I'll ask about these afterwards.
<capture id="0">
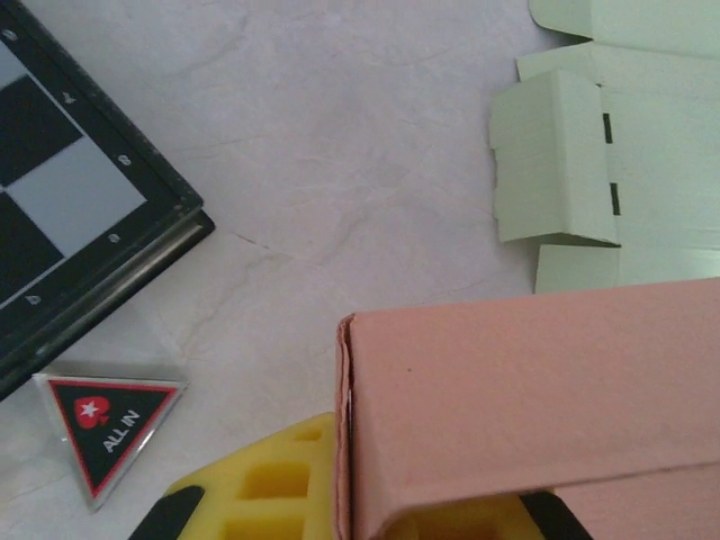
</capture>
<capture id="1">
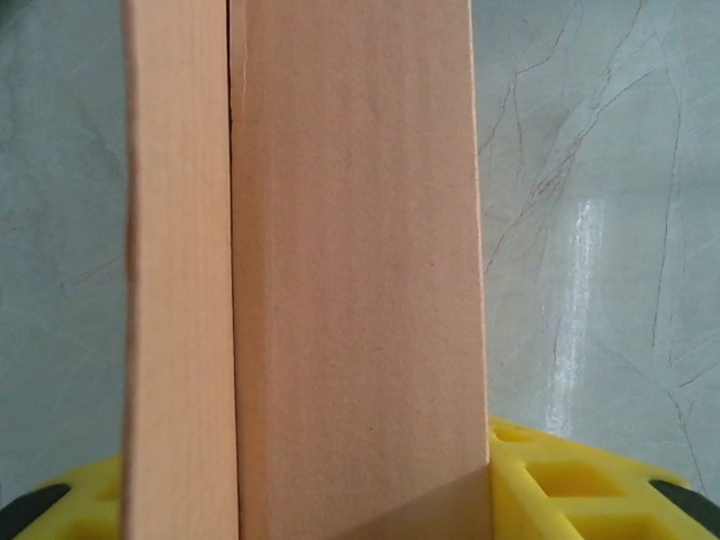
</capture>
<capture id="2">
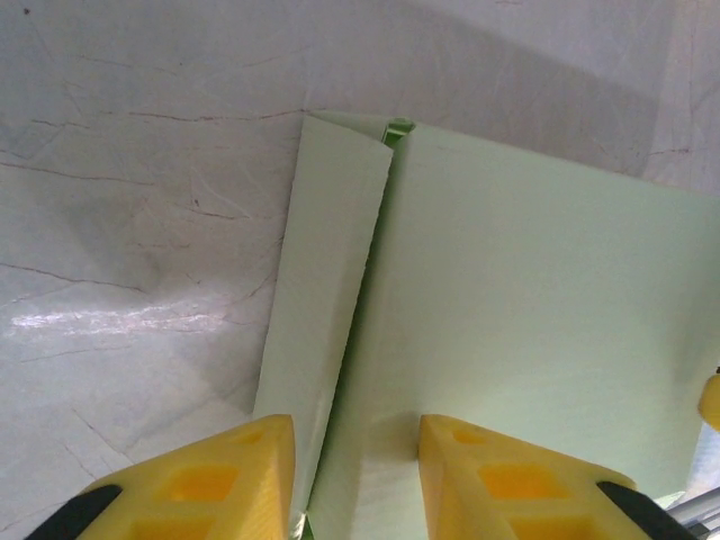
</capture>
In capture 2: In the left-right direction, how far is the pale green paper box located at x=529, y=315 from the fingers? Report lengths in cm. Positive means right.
4.0
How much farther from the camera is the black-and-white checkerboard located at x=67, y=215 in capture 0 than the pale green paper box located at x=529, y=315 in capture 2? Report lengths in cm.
8.6
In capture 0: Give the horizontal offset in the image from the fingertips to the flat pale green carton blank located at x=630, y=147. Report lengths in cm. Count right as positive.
16.7
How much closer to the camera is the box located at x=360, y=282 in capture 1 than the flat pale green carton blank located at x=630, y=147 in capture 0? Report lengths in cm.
19.5
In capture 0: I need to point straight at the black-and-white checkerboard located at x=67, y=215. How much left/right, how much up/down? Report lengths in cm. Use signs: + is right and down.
[-12.4, -1.1]
